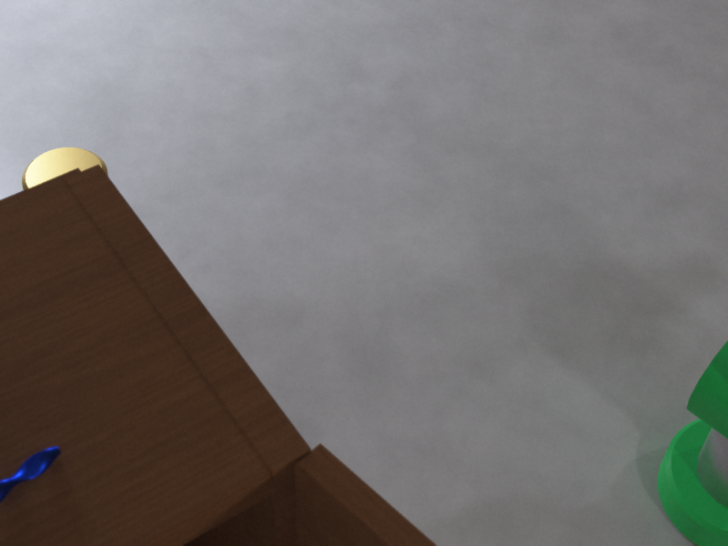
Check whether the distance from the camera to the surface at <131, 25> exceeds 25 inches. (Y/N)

Y

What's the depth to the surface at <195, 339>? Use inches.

19.2 inches

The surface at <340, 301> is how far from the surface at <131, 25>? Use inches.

18.3 inches

